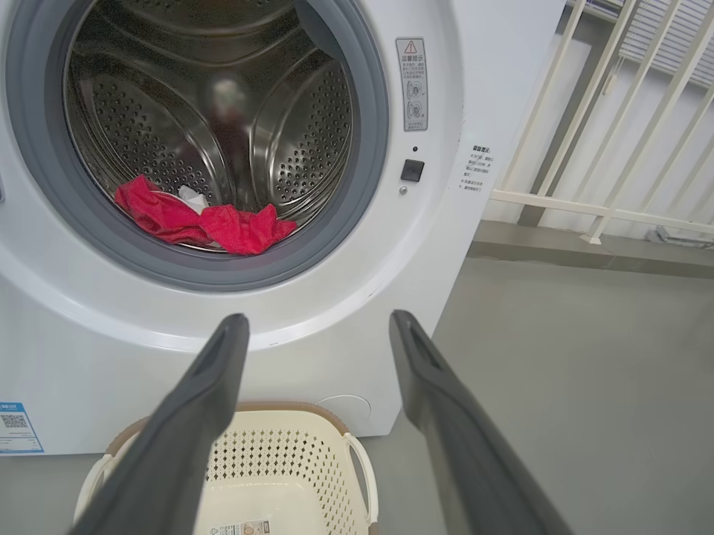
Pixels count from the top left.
Operator: How far do you reckon the surface at 321,105 is from the surface at 512,76? No need to be exact.
Robot: 330 millimetres
Operator: Depth of the surface at 512,76 from the viewer? No need to be exact.
Robot: 336 millimetres
Operator: Tell which is farther away: the surface at 140,323 or the surface at 523,30.
Robot: the surface at 140,323
Operator: Find the depth of the surface at 197,136. No need to be exact.
Robot: 567 millimetres
